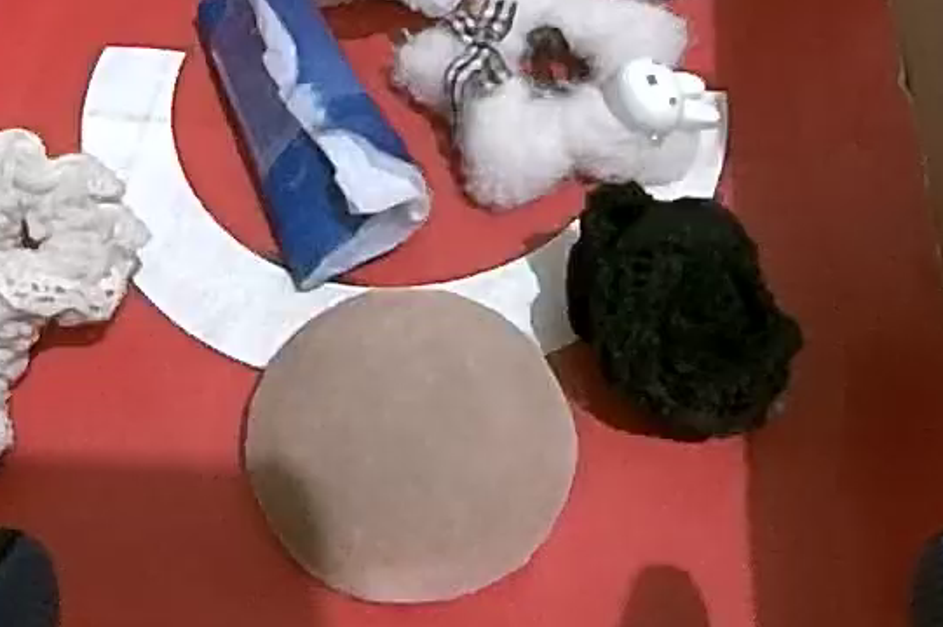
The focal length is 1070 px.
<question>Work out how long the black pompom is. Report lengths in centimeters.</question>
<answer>4.6 cm</answer>
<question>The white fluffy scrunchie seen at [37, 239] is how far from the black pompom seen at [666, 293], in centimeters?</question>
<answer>10.5 cm</answer>
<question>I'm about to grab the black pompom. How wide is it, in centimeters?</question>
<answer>3.0 cm</answer>
